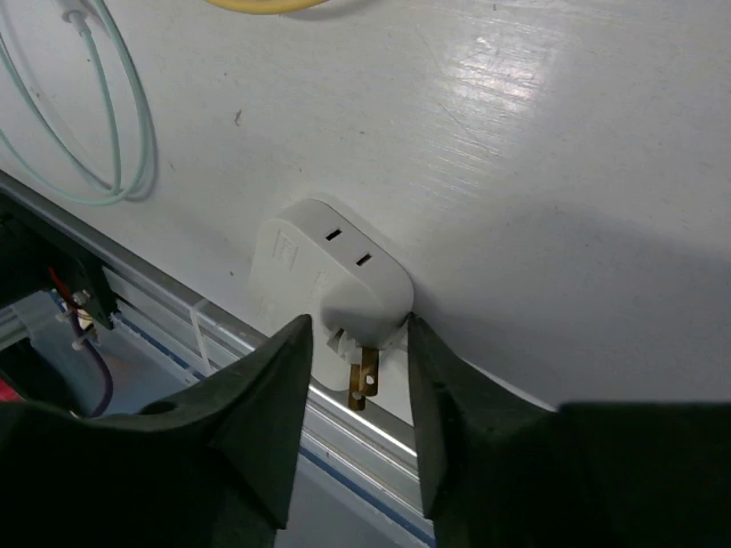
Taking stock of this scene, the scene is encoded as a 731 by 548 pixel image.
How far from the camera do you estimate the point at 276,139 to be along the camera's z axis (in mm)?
146

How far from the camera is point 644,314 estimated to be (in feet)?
0.336

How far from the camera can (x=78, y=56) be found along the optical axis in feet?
0.633

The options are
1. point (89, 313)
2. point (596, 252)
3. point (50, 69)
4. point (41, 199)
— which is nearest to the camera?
point (596, 252)

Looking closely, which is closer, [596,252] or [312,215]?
[596,252]

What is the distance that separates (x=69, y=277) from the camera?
336mm

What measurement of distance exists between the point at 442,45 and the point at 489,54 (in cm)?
1.1

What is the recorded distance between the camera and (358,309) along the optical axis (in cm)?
14.1

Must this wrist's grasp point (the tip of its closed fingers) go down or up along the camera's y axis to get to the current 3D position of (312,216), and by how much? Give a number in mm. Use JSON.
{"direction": "up", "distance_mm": 36}

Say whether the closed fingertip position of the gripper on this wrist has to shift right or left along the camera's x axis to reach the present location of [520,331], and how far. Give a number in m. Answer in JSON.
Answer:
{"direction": "right", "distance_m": 0.046}

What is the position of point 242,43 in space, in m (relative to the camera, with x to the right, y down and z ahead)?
(-0.040, -0.068, 0.134)

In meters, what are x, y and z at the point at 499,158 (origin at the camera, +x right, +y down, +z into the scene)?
(0.029, -0.027, 0.104)

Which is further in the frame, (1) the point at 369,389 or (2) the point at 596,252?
(1) the point at 369,389

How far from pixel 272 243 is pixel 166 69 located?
7.7 cm

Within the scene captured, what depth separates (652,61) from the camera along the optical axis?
0.258 feet

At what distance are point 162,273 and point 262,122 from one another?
0.155 m

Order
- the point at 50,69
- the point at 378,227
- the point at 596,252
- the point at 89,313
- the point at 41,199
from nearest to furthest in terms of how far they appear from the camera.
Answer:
1. the point at 596,252
2. the point at 378,227
3. the point at 50,69
4. the point at 41,199
5. the point at 89,313

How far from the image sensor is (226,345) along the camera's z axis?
251 millimetres

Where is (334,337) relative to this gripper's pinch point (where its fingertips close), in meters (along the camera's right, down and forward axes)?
(-0.008, 0.004, 0.004)

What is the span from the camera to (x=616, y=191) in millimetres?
93

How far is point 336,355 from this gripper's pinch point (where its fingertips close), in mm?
17

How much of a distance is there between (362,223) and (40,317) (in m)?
0.573

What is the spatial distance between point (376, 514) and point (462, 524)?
0.200 meters

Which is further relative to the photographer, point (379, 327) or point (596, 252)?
point (379, 327)

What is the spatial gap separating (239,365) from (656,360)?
0.321 ft

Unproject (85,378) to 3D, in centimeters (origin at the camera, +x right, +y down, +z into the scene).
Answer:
(-36.9, 13.6, 56.7)

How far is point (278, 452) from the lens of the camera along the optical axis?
0.099 metres
